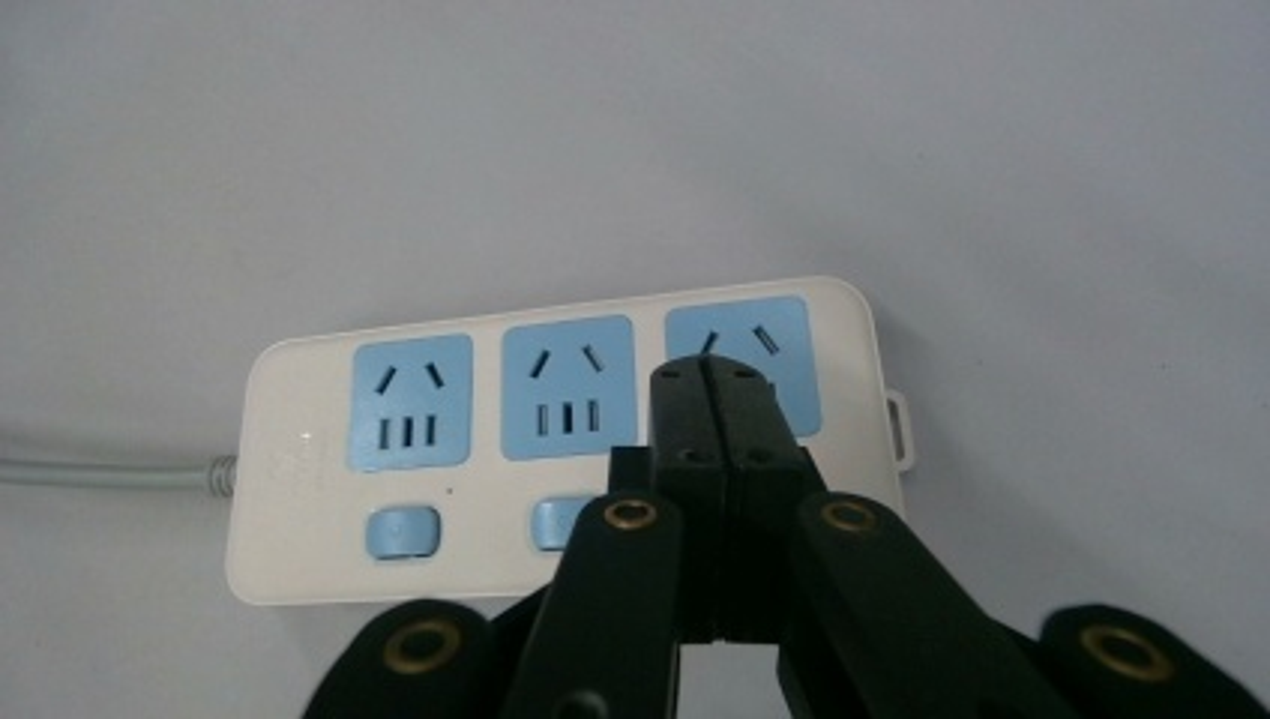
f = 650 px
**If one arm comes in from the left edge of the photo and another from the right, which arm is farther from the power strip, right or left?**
right

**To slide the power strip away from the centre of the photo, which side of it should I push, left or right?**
right

